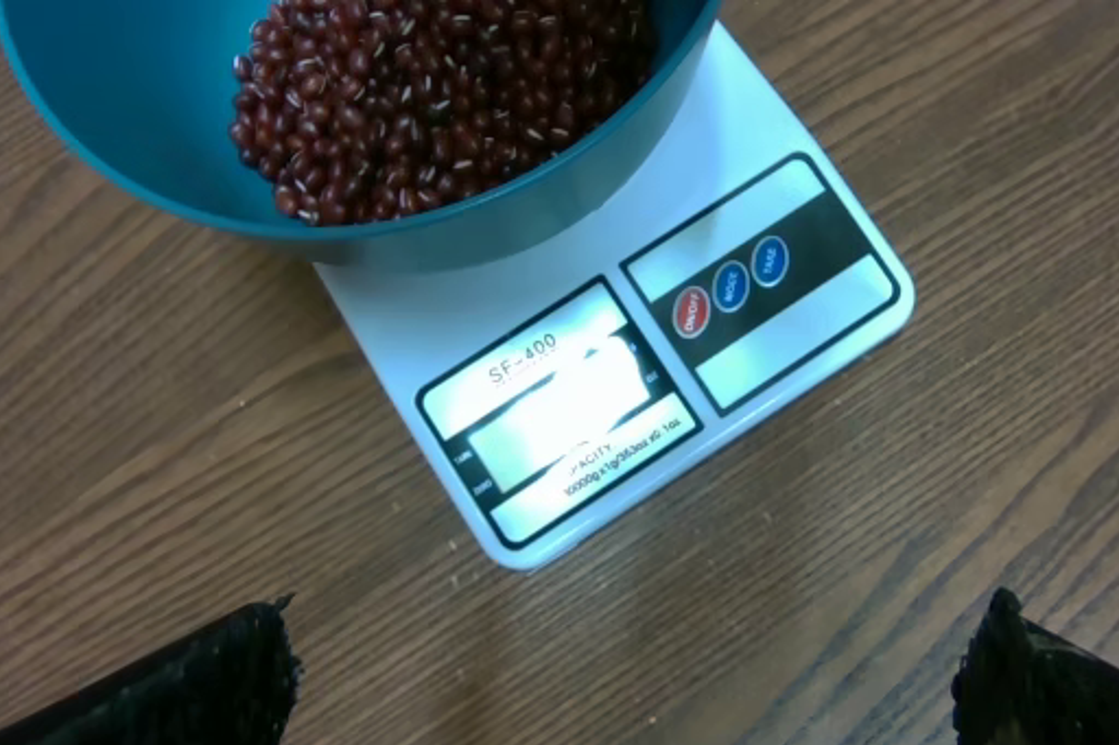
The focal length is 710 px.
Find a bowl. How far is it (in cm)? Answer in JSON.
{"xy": [121, 64], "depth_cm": 17.4}
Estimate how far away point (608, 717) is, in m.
0.208
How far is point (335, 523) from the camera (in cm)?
22.5
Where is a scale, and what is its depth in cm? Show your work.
Position in the image: (582, 361)
Opposite edges: (408, 429), (831, 165)
Size in pixels = √((831 − 408)² + (429 − 165)²) = 499 px
Actual size ≈ 15.2 cm
Depth = focal length × actual size / size in pixels = 710 × 15.2 / 499 = 21.6 cm
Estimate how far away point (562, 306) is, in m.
0.214
